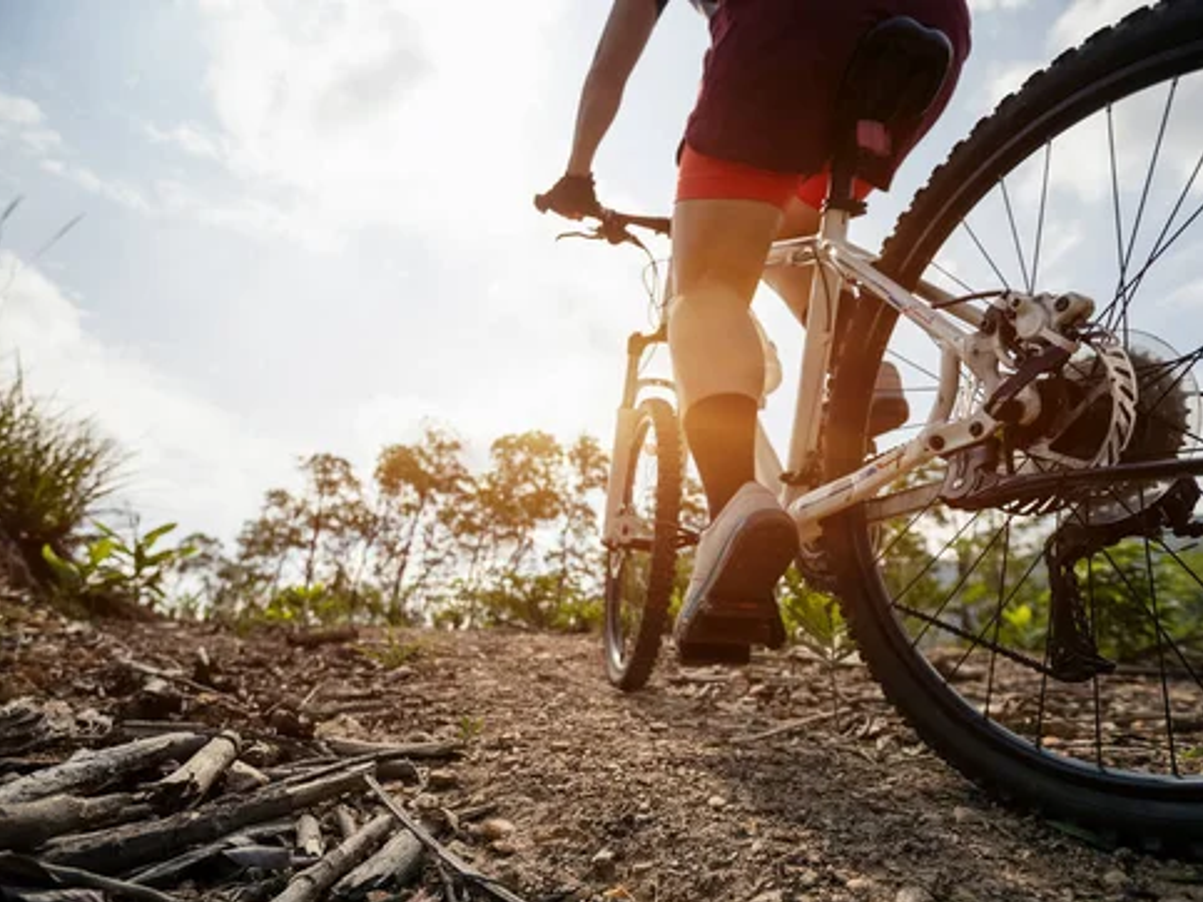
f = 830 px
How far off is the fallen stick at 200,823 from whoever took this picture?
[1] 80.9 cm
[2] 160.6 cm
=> 1
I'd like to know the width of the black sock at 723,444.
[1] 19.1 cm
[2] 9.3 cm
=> 2
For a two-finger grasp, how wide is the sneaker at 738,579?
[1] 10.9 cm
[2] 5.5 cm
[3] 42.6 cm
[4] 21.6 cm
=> 1
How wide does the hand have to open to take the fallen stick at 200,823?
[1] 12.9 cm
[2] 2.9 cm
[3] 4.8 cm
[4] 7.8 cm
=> 2
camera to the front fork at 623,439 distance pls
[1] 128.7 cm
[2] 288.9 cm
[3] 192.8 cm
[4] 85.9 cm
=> 3
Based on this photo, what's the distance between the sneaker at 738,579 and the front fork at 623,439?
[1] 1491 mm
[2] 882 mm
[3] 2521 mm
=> 2
